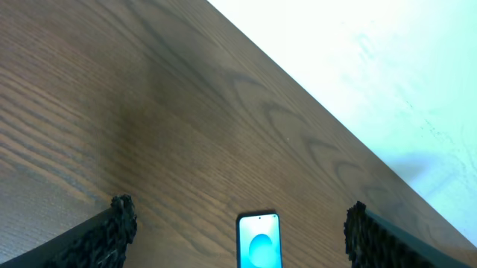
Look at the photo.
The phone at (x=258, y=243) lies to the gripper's right.
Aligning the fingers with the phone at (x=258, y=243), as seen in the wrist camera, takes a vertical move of 22.6 cm down.
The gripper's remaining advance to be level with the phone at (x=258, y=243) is 17.6 cm.
